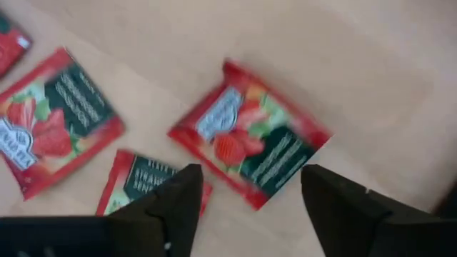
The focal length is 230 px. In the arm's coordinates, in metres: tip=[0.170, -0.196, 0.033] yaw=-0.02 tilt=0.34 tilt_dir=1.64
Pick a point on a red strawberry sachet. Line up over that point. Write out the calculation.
Red strawberry sachet: at (249, 151)
Where the gripper would land: (247, 154)
Gap right in the image: about 0.001 m
Gap up in the image: about 0.003 m
Image right, in the arm's axes = (cos(yaw), sin(yaw)) = (cos(-0.02), sin(-0.02)) = (1.000, -0.020)
Image up, in the arm's axes = (-sin(yaw), cos(yaw)) = (0.020, 1.000)
Move = gap right * image right + gap up * image up = 0.001 * (1.000, -0.020) + 0.003 * (0.020, 1.000) = (0.001, 0.003) m
Target = tip + move = (0.170, -0.196) + (0.001, 0.003) = (0.171, -0.193) m
Length of the move = sqrt(0.001^2 + 0.003^2) = 0.003 m
Lined up already (within 0.02 m)? 0.003 < 0.02, so yes
